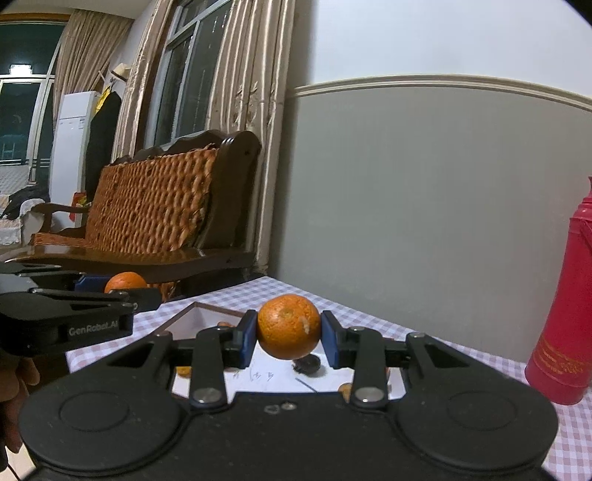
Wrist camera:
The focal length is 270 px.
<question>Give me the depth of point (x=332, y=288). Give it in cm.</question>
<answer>68.5</answer>
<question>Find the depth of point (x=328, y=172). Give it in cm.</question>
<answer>66.5</answer>
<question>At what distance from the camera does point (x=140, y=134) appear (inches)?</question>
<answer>58.8</answer>
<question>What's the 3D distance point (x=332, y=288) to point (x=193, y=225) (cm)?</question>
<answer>39.0</answer>
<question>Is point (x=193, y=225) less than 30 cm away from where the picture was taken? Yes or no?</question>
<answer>No</answer>
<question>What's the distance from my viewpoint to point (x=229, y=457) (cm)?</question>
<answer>3.8</answer>
